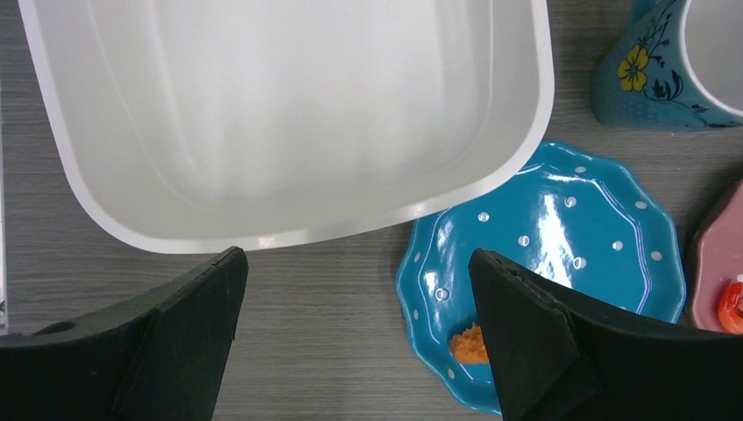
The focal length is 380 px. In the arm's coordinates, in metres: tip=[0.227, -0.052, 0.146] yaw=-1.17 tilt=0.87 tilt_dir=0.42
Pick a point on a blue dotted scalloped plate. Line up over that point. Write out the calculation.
Blue dotted scalloped plate: at (561, 228)
Going straight down, the gripper lands at: (368, 236)
Gap right in the image: about 0.139 m
Gap up in the image: about 0.006 m
Image right, in the arm's axes = (cos(yaw), sin(yaw)) = (cos(-1.17), sin(-1.17)) = (0.390, -0.921)
Image up, in the arm's axes = (-sin(yaw), cos(yaw)) = (0.921, 0.390)
Move = gap right * image right + gap up * image up = 0.139 * (0.390, -0.921) + 0.006 * (0.921, 0.390) = (0.060, -0.126) m
New position = tip + move = (0.227, -0.052) + (0.060, -0.126) = (0.287, -0.178) m
Length of the move = sqrt(0.060^2 + (-0.126)^2) = 0.140 m
Already lined up (within 0.02 m)? 0.140 >= 0.02, so no
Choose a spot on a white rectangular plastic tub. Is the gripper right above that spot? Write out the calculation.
White rectangular plastic tub: at (289, 232)
Going straight down, the gripper lands at: (368, 236)
Gap right in the image: about -0.042 m
Gap up in the image: about 0.007 m
Image right, in the arm's axes = (cos(yaw), sin(yaw)) = (cos(-1.17), sin(-1.17)) = (0.390, -0.921)
Image up, in the arm's axes = (-sin(yaw), cos(yaw)) = (0.921, 0.390)
Move = gap right * image right + gap up * image up = -0.042 * (0.390, -0.921) + 0.007 * (0.921, 0.390) = (-0.010, 0.041) m
New position = tip + move = (0.227, -0.052) + (-0.010, 0.041) = (0.217, -0.011) m
Length of the move = sqrt((-0.010)^2 + 0.041^2) = 0.042 m
Lined up (within 0.02 m)? 0.042 >= 0.02, so no
